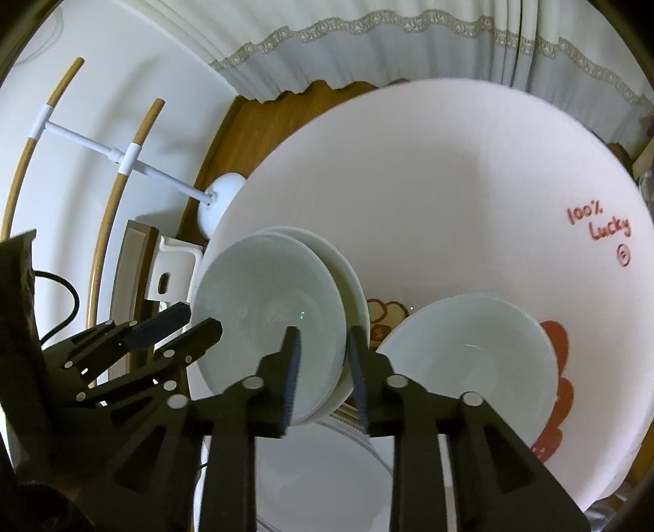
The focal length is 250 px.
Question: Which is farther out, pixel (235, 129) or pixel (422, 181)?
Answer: pixel (235, 129)

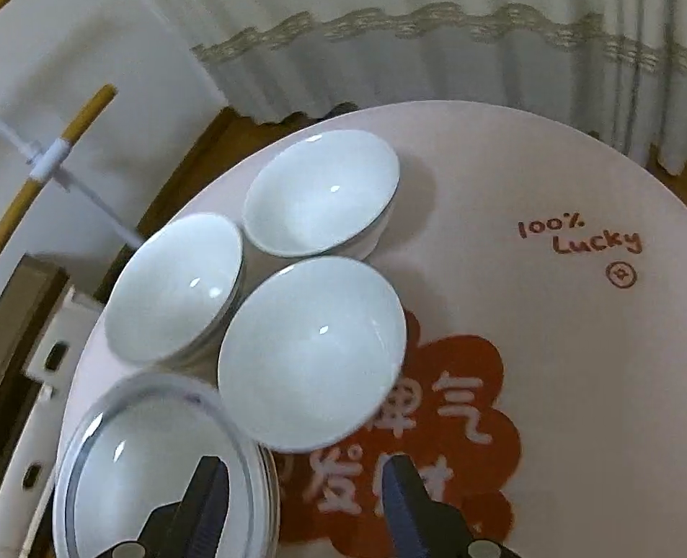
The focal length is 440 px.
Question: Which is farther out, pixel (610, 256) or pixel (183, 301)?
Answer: pixel (183, 301)

